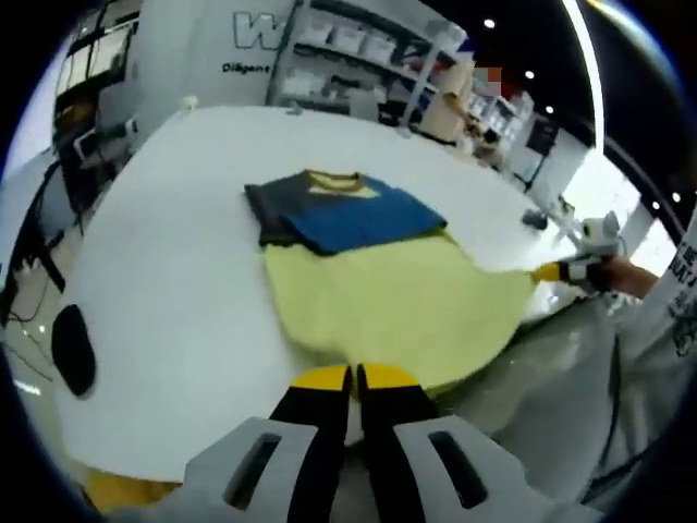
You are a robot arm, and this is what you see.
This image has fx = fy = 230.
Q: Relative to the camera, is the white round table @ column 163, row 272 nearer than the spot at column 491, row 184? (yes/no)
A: Yes
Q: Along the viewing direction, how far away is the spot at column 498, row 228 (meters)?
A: The depth is 0.618 m.
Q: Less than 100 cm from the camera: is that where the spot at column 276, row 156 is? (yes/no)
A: Yes
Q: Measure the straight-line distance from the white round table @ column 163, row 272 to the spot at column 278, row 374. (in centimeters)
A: Just about 17.8 cm.
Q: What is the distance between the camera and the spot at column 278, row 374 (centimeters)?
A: Its depth is about 18.5 cm.
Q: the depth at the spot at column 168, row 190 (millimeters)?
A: Somewhere near 296 mm.
